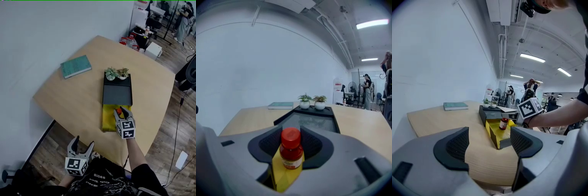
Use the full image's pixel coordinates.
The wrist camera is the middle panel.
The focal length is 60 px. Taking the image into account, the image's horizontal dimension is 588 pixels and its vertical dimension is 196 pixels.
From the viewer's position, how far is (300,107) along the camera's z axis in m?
0.36

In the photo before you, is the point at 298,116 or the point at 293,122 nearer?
the point at 293,122

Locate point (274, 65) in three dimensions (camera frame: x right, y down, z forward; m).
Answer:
(-0.276, -0.457, 0.710)

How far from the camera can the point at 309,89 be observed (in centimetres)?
112.7

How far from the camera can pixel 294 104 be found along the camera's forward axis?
0.76 metres

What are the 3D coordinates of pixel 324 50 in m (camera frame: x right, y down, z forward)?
(1.040, -1.564, 1.459)

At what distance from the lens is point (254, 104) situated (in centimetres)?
62.6

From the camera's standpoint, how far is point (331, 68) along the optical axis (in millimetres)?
1686

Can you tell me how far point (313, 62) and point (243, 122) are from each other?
4.907 ft

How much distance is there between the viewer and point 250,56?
0.53m

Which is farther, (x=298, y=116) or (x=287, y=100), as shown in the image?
(x=287, y=100)

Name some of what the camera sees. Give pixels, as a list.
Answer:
- small bottle (291, 150)

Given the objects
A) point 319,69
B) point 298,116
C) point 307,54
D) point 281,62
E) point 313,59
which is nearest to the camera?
point 298,116

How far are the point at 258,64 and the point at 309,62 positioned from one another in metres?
0.95

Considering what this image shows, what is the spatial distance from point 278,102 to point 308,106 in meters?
0.56

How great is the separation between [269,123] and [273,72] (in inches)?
25.69

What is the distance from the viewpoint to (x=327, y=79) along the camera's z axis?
1.54 meters

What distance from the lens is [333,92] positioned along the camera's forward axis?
6.176ft
